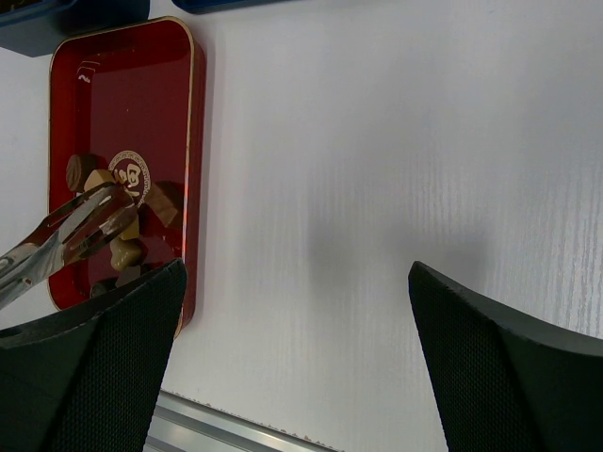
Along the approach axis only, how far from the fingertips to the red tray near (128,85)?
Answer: Approx. 19.9 cm.
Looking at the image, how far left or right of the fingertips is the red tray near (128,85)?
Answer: 14.2 cm left to line up with the red tray near (128,85).
